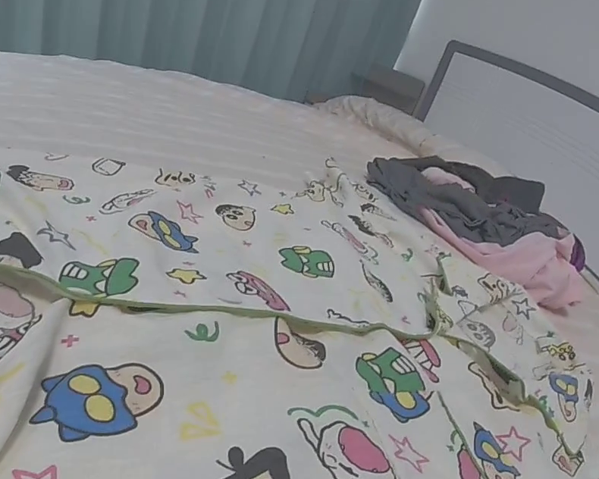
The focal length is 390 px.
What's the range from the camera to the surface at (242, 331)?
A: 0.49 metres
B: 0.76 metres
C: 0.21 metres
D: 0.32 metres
C
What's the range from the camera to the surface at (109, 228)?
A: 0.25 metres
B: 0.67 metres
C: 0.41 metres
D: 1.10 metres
A
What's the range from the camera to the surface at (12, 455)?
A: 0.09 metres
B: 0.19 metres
A
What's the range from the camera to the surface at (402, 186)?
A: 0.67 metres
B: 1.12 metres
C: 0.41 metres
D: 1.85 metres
A
